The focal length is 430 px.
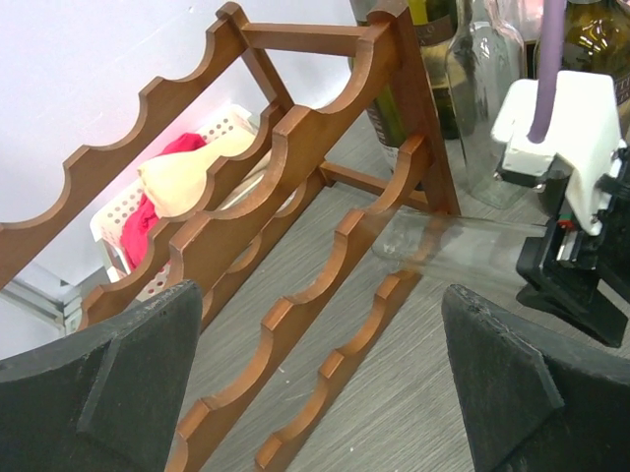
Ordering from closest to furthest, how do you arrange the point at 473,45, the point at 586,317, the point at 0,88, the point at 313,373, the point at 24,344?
the point at 586,317 < the point at 473,45 < the point at 313,373 < the point at 0,88 < the point at 24,344

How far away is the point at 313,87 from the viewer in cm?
74.6

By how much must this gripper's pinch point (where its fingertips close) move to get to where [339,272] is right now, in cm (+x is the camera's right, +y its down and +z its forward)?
(1.8, 1.2, 20.2)

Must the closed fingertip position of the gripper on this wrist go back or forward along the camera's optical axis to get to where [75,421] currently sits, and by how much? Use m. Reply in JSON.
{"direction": "back", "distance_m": 0.074}

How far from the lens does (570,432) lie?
2.72 inches

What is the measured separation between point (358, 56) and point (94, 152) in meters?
0.25

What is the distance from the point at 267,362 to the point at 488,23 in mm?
319

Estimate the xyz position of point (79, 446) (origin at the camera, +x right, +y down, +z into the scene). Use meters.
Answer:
(-0.042, 0.038, 0.077)

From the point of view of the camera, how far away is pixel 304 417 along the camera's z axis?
1.335ft

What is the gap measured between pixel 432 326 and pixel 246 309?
23.7 cm

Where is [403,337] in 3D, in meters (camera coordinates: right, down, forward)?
(0.091, 0.105, 0.436)

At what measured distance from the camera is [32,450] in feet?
0.22

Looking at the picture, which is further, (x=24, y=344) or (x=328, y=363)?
(x=24, y=344)

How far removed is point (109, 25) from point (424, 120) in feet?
1.49

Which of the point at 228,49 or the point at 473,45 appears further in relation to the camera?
the point at 228,49

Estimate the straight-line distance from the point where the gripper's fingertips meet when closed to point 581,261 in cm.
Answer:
14.7

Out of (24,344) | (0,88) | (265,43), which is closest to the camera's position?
(265,43)

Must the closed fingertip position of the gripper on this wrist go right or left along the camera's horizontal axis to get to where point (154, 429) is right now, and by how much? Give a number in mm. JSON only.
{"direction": "left", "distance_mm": 43}

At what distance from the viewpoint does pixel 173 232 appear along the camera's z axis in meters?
0.47

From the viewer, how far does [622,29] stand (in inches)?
11.25

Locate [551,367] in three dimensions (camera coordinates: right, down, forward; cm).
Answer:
(4.3, 2.4, 7.6)

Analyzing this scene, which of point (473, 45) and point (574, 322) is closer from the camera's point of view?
point (574, 322)

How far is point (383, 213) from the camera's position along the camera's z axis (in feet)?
1.20

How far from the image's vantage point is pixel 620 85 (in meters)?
0.30

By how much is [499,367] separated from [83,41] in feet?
2.12

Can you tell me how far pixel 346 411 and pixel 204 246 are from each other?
254 mm

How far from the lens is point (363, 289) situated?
49.1 centimetres
